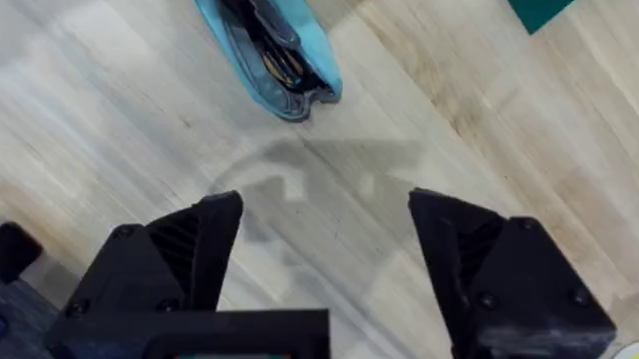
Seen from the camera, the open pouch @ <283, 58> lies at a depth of 35.0 centimeters.
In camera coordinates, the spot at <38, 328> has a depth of 39.9 centimeters.
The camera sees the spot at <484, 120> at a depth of 42.1 centimeters.
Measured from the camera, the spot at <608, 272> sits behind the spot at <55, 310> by 6.6 centimeters.
